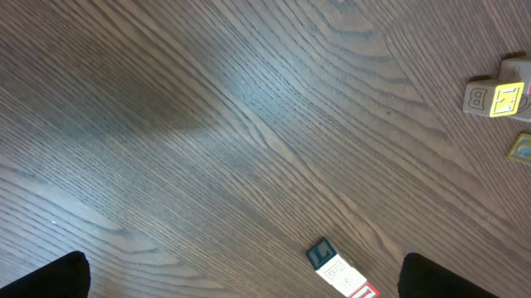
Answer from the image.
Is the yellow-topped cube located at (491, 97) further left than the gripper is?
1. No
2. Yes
1
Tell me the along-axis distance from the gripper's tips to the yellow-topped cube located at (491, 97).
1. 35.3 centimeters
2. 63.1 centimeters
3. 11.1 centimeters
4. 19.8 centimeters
4
